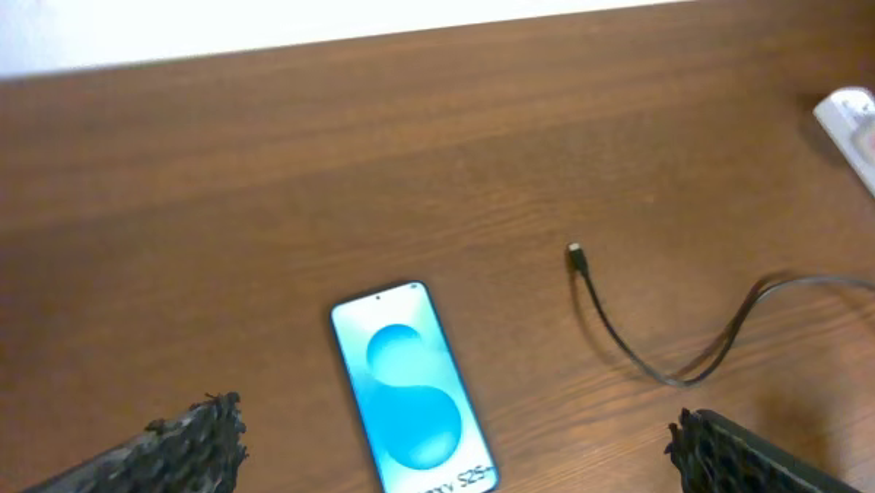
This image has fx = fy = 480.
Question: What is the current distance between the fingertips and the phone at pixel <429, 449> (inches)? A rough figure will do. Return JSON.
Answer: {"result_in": 10}

